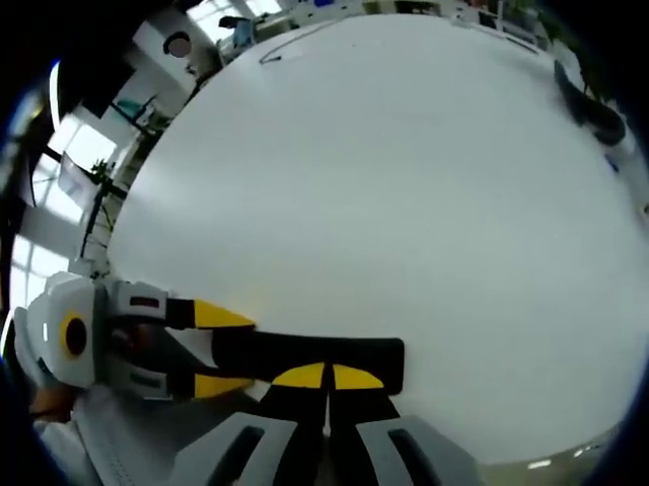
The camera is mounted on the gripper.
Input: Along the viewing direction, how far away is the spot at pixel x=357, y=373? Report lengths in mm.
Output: 90mm
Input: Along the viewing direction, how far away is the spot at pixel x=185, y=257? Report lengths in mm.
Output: 229mm
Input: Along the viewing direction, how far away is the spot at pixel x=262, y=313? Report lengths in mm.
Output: 170mm
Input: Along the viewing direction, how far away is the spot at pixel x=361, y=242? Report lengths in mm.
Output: 159mm
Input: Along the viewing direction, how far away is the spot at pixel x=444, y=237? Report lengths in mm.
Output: 138mm
